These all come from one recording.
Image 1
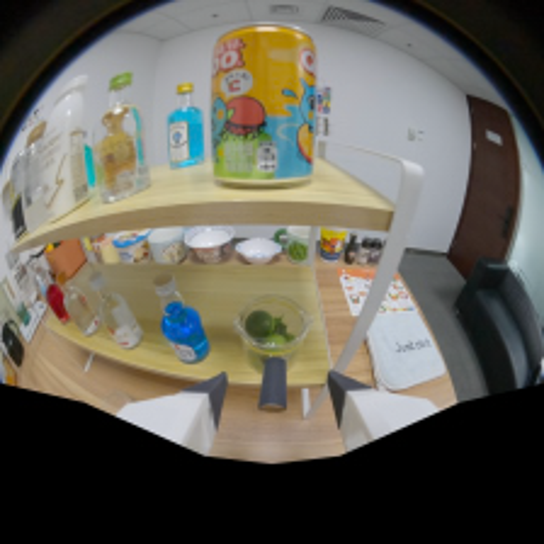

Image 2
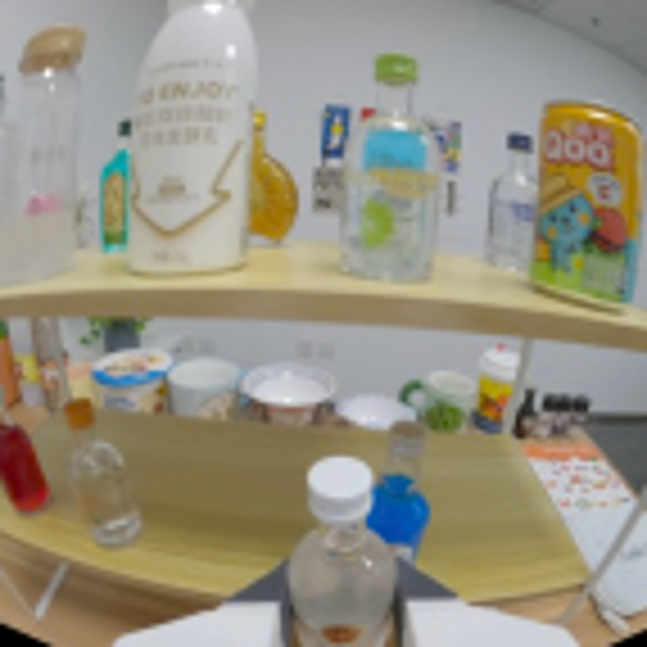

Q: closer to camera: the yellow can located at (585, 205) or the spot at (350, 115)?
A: the yellow can located at (585, 205)
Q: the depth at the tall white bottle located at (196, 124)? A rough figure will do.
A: about 13 cm
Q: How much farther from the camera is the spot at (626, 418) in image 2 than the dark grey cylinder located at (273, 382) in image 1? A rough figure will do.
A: 195 cm
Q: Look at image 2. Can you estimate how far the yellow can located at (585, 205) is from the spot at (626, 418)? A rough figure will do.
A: about 288 cm
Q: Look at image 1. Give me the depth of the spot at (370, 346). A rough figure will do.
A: about 37 cm
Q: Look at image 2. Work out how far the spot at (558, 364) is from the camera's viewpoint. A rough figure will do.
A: about 205 cm
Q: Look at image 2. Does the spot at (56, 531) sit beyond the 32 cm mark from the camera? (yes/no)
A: no
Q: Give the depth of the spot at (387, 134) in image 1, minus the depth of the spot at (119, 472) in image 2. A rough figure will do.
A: 122 cm
